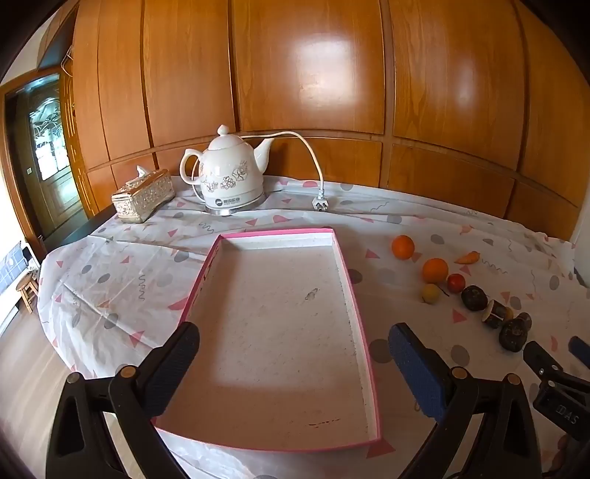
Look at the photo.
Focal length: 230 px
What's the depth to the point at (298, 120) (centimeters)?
about 47.4cm
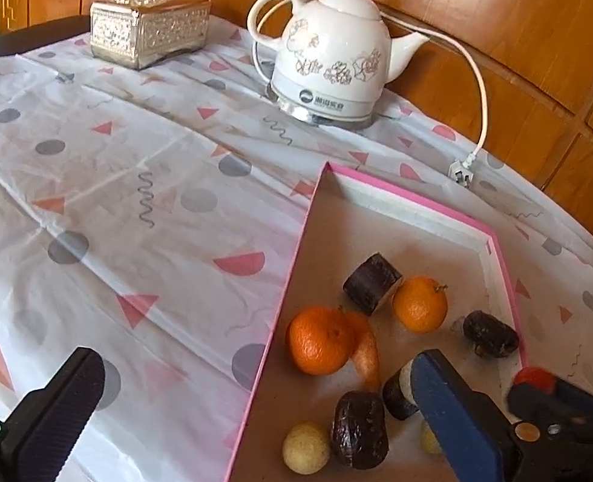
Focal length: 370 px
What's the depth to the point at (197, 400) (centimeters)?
about 18.0cm
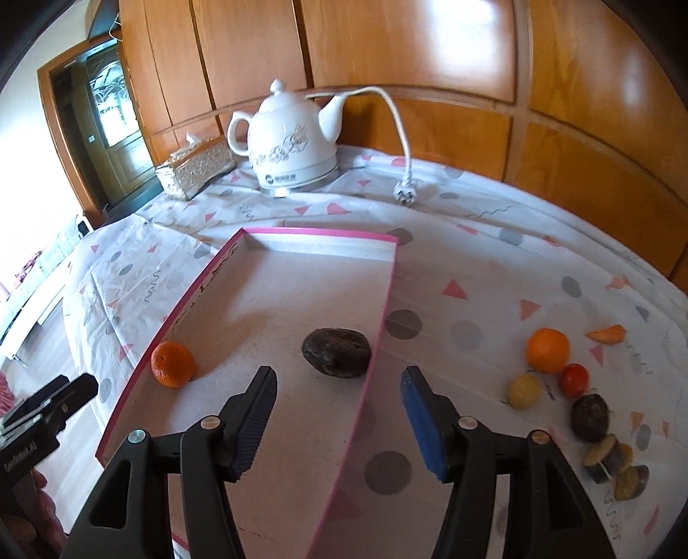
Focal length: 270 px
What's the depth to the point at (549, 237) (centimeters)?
about 26.8cm
